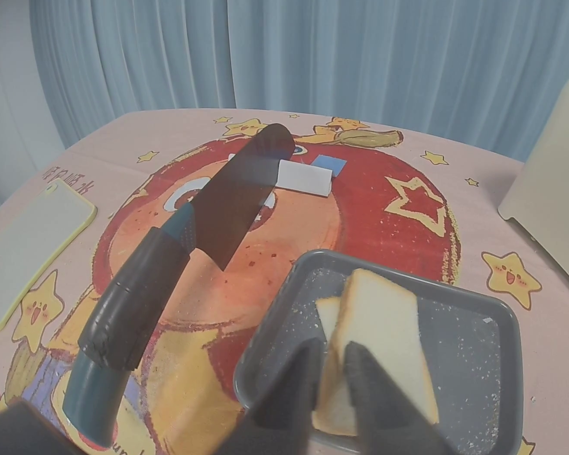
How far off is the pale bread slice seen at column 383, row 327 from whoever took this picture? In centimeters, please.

Approximately 9.5 cm.

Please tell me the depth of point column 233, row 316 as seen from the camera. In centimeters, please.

About 14.0 cm.

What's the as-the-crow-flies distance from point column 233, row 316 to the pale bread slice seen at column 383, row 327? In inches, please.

Straight line: 3.6 in.

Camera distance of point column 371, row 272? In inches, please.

Close to 4.6 in.

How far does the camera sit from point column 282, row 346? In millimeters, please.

The camera is 119 mm from point column 282, row 346.

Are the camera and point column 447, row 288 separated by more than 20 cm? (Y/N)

N

